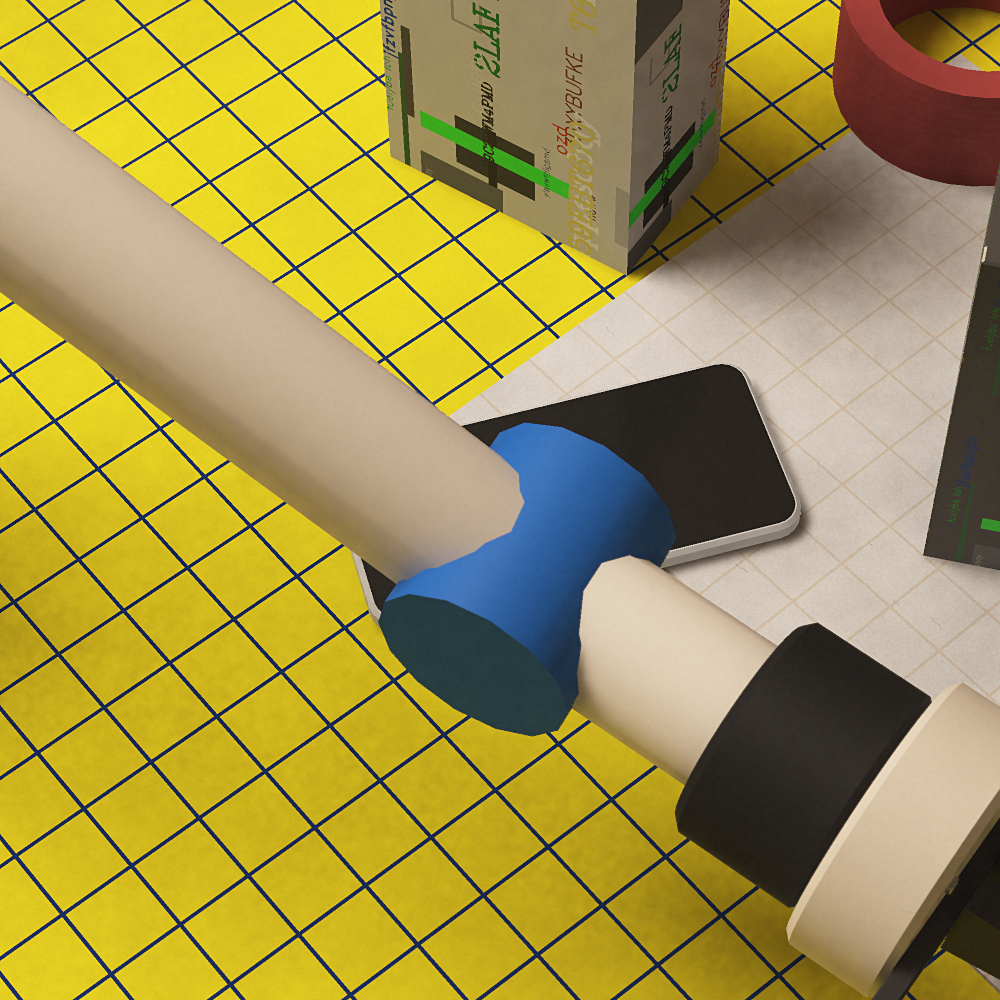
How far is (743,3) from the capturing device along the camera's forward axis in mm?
1110

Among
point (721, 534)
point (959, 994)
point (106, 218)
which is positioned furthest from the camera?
point (721, 534)

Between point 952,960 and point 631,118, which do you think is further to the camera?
point 631,118

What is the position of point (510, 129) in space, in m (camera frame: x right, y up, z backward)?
(0.004, 0.129, -1.012)

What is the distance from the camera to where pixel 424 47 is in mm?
1005

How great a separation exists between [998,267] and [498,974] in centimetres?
26.2

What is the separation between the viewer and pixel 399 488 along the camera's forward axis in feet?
2.487

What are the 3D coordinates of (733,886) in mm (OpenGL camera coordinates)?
(73, -121, -903)

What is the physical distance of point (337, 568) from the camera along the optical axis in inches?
38.20

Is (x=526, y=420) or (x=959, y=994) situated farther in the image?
(x=526, y=420)

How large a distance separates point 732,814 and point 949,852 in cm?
5.9

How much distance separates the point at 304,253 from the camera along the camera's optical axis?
104.5cm

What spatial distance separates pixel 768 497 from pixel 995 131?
16.7cm

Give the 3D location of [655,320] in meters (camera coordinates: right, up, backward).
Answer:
(0.055, 0.063, -1.023)

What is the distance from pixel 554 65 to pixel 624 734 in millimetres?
288

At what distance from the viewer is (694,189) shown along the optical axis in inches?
41.60

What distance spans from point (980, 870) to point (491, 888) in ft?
0.649

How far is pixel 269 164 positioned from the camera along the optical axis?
106.9 cm

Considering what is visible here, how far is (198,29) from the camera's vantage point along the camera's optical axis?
1.107 m

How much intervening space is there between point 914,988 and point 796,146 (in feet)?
1.105

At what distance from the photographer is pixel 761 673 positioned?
74.8cm

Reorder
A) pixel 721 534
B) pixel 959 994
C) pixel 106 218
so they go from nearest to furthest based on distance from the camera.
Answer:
pixel 106 218
pixel 959 994
pixel 721 534
